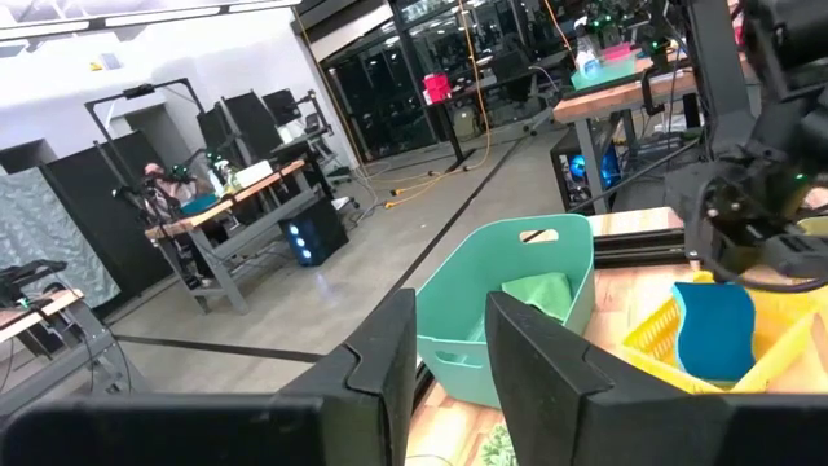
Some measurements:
**How far forward until the jaws are level with the blue sponge (cm)? Leave out the unit.**
26.1

**By how much, and which way, is the blue sponge off to the side of the gripper (cm)?**
right 29.0

**Point the gripper at the blue sponge: going by the camera picture, up or down?**
down

